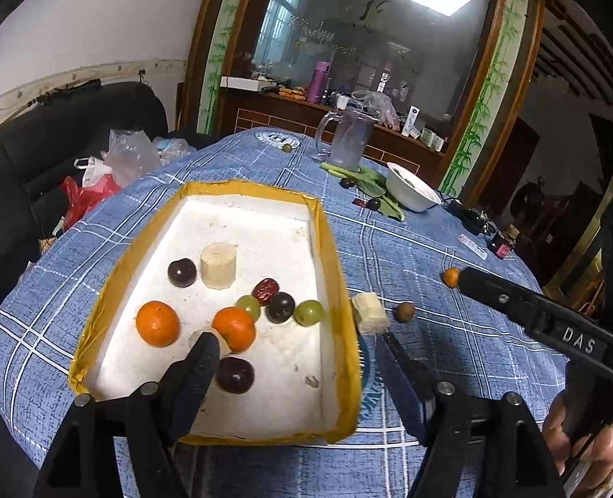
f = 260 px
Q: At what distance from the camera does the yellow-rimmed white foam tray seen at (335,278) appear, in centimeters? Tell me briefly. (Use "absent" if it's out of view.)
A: I'd estimate 22.7 cm.
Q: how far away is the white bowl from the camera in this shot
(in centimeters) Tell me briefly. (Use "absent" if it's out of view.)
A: 48.0 cm.
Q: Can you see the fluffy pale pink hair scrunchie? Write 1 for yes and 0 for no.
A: 0
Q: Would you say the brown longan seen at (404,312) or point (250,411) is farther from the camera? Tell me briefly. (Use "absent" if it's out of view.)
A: The brown longan seen at (404,312) lies farther out.
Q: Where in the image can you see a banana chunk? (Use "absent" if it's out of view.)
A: (218,265)
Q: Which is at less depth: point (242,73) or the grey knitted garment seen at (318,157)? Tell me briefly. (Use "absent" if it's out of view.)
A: absent
